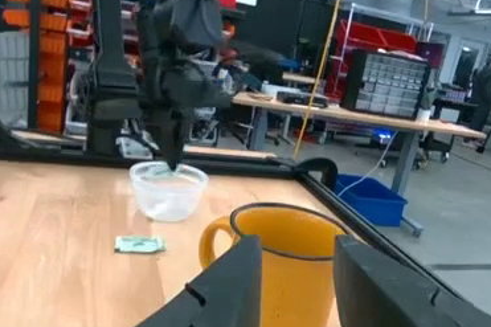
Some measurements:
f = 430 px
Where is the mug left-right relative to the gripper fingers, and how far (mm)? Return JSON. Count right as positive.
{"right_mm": 31}
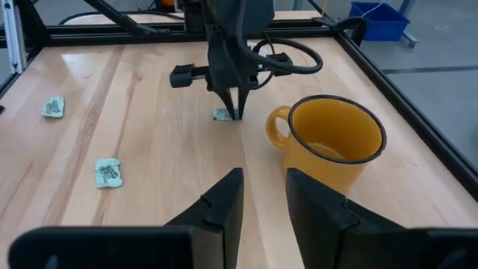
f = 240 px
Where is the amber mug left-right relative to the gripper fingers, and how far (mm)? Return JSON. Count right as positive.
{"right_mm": 128}
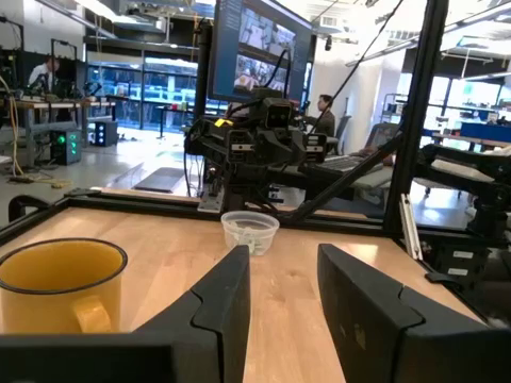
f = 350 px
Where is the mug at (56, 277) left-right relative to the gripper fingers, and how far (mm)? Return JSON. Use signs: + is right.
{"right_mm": -217}
